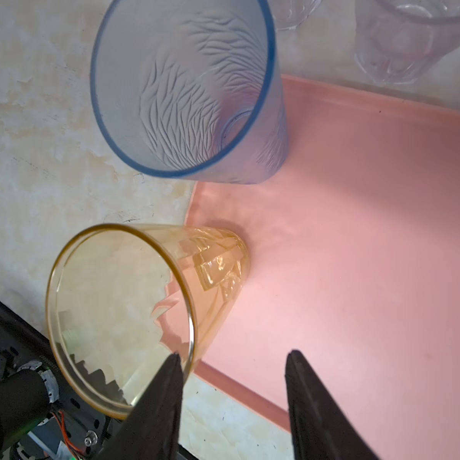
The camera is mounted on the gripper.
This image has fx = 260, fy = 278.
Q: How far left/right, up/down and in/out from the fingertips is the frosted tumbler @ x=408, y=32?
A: 9.2 centimetres right, 10.8 centimetres up, 9.5 centimetres forward
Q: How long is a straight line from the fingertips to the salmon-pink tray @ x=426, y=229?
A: 18.5 centimetres
